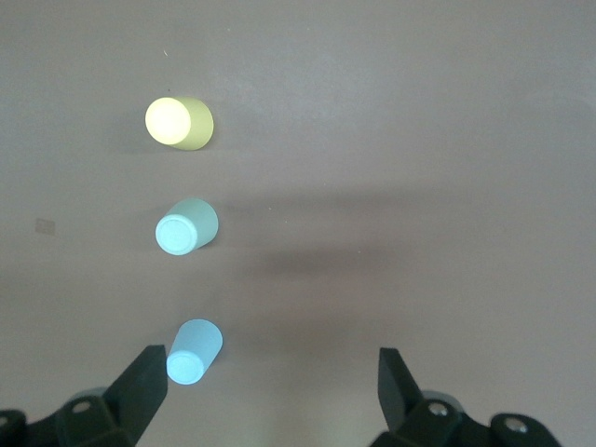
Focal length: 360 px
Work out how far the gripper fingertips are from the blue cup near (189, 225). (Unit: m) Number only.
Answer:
0.342
